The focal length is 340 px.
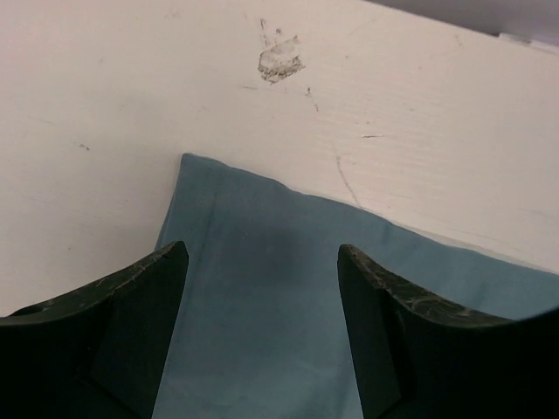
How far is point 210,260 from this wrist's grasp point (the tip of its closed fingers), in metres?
0.053

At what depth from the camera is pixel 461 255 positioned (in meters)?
0.201

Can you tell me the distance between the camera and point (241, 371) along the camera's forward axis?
0.190 meters

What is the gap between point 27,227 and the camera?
0.188 meters

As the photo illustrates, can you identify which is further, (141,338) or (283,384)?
(283,384)

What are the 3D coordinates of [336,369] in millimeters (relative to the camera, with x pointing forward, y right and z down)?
(193, 36, 89)

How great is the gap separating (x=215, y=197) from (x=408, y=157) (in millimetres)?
116

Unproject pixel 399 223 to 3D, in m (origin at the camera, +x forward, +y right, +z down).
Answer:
(0.201, 0.074, 0.006)

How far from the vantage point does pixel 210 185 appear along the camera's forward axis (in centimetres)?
19.5

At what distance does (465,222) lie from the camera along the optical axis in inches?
8.00

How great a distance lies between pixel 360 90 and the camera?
20.3 cm

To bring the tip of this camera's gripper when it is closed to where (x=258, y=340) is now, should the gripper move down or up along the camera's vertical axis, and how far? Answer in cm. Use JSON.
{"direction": "down", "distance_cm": 5.4}

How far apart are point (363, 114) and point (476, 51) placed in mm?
83

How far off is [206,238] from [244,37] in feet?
0.395

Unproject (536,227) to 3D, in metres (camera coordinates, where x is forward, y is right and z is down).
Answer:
(0.206, 0.160, 0.009)

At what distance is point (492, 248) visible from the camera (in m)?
0.203

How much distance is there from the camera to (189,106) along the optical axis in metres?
0.197

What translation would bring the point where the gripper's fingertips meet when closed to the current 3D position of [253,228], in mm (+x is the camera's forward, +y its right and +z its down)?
(46, -6, -8)

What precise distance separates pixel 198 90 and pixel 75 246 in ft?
0.368

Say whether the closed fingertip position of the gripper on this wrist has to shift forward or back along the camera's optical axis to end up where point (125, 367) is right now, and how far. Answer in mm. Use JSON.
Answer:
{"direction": "back", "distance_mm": 58}

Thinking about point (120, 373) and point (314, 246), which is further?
point (314, 246)

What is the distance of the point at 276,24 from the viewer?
0.203 meters

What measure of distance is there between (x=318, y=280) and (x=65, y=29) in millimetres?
205

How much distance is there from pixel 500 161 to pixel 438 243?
6.5 centimetres

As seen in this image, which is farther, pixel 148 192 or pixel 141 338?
pixel 148 192
